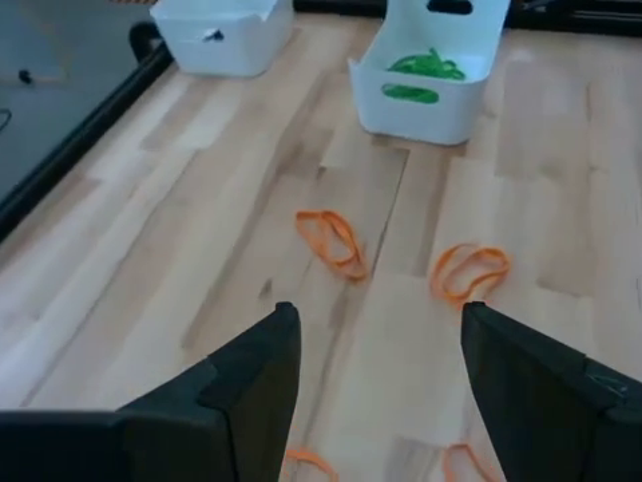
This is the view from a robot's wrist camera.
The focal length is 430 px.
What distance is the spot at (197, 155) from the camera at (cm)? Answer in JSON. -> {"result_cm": 48.9}
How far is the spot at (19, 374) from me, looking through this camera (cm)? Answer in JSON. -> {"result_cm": 34.8}
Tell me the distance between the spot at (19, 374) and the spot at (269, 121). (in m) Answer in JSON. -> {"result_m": 0.344}
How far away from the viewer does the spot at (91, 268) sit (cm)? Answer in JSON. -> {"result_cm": 40.6}
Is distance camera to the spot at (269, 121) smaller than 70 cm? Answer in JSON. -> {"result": true}
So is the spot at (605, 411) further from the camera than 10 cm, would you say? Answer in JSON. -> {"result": false}
